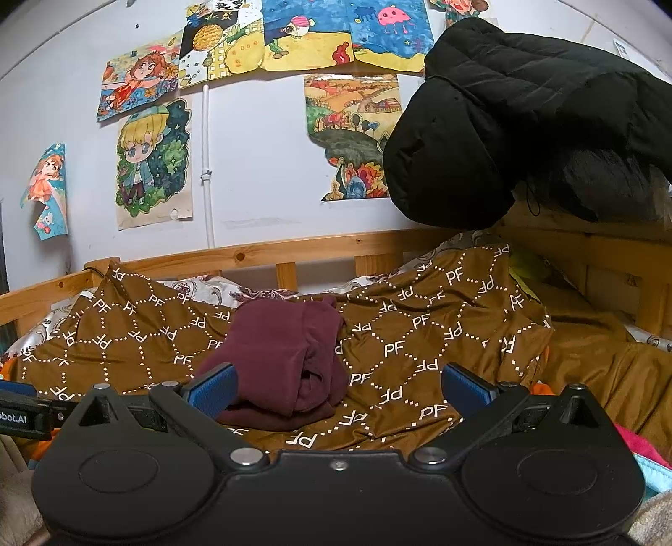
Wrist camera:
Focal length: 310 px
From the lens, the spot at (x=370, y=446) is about 298 mm away.
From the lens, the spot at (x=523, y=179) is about 466 mm away.
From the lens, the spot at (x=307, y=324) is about 453 mm away.
